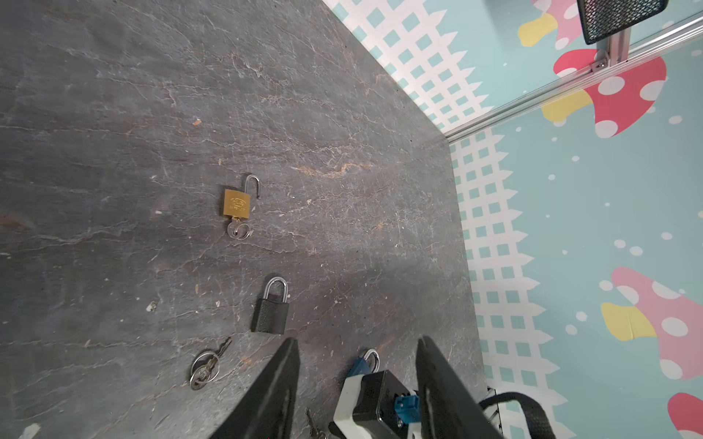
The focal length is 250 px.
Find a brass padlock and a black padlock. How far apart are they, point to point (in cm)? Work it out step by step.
Brass padlock: at (238, 200), depth ~ 24.1 cm
Black padlock: at (272, 311), depth ~ 24.0 cm
Difference across the image ~ 10.8 cm
Depth difference = 24.1 - 24.0 = 0.1 cm
Total distance = sqrt(difference across the image**2 + depth difference**2) = sqrt(10.8**2 + 0.1**2) = 10.8 cm
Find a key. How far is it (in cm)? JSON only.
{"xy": [201, 374], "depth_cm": 19.5}
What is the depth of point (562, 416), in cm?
55.4
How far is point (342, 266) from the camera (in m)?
0.34
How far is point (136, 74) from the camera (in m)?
0.21
